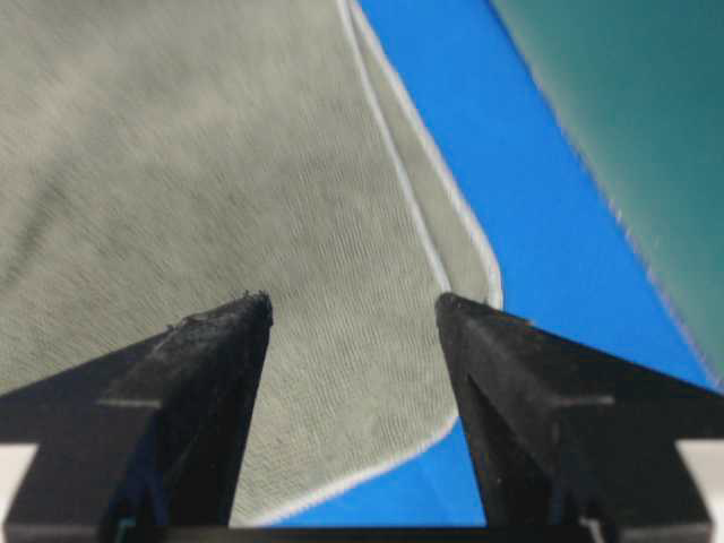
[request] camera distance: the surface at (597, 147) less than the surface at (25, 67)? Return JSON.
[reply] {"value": false}
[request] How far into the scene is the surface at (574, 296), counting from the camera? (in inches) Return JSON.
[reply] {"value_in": 12.6}
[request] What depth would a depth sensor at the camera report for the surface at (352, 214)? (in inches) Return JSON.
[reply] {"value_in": 11.7}
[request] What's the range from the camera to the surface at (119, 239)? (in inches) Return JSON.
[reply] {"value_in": 11.1}
